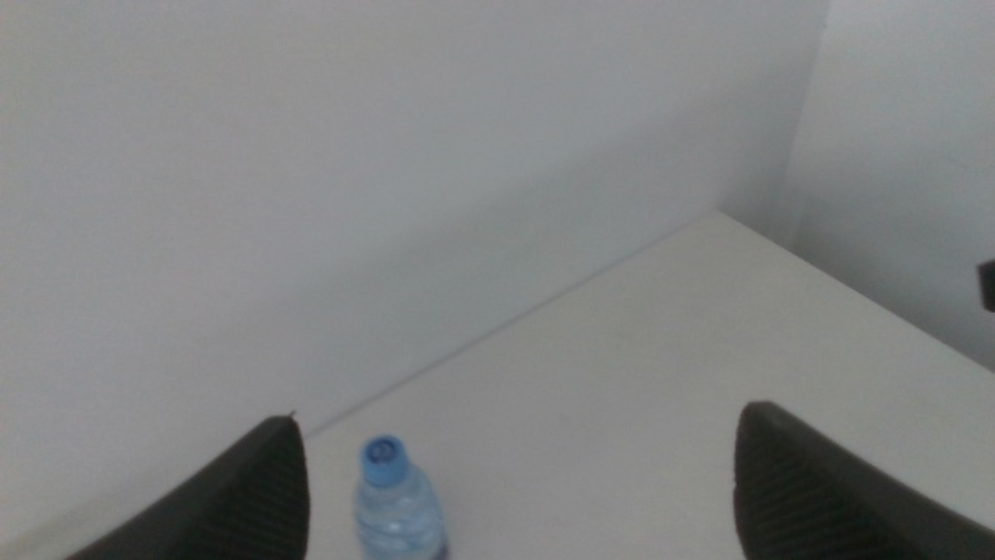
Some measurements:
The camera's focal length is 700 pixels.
EE vertical move in image to aim at the bottle at [395, 503]: down
lateral gap from the jaws to the bottle at [395, 503]: left: 7.3cm
forward reach from fingertips to the bottle at [395, 503]: 29.8cm
